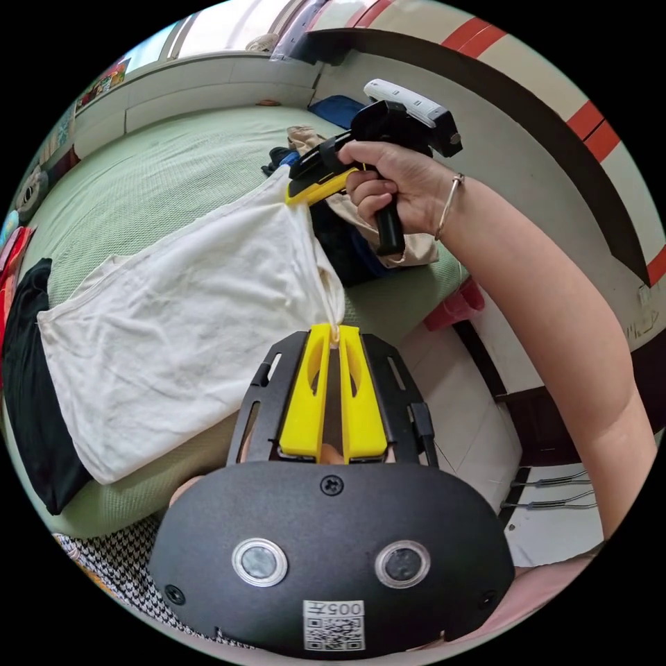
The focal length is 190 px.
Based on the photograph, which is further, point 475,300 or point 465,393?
point 465,393

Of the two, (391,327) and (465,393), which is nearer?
(391,327)

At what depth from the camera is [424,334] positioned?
1079 millimetres

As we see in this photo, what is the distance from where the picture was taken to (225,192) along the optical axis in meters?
0.316

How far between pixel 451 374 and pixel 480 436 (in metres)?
0.526

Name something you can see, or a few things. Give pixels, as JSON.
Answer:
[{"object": "white t-shirt", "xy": [186, 318]}, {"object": "black garment", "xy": [30, 388]}]

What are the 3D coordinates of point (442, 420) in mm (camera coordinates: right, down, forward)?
(594, 471, 937)

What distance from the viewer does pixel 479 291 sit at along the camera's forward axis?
0.858 meters

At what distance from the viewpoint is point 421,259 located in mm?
320

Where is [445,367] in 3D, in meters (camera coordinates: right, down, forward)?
(0.659, 0.185, 1.057)

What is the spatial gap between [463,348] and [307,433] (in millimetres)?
1413

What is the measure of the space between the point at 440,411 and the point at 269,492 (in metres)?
1.154

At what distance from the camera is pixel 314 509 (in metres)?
0.040

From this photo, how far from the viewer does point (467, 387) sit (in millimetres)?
1075

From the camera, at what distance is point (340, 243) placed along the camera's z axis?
0.312 meters

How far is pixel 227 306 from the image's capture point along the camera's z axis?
0.787ft

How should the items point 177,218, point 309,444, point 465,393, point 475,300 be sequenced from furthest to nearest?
1. point 465,393
2. point 475,300
3. point 177,218
4. point 309,444

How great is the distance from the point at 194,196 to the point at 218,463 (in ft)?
1.665
